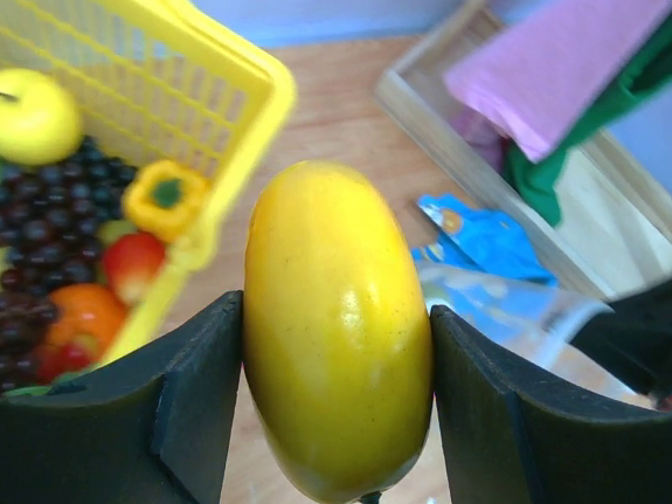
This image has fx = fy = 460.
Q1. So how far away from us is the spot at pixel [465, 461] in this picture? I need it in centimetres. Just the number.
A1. 10.4

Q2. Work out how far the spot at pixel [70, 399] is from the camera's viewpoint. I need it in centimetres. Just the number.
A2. 6.4

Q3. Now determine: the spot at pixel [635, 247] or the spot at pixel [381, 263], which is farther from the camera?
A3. spot at pixel [635, 247]

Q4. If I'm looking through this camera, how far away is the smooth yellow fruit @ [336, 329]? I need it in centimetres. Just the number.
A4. 11.3

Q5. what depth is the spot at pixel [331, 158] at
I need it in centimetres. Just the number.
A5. 57.8

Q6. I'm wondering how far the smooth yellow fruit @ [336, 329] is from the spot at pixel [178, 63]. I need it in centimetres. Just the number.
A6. 28.8

